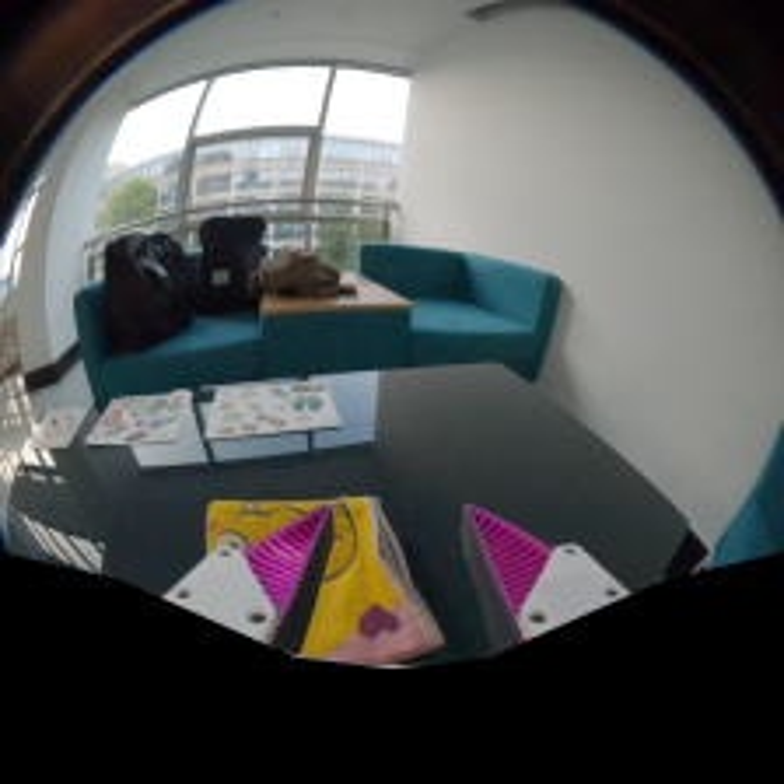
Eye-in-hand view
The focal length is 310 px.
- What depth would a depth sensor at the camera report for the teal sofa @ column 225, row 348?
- 31 inches, roughly.
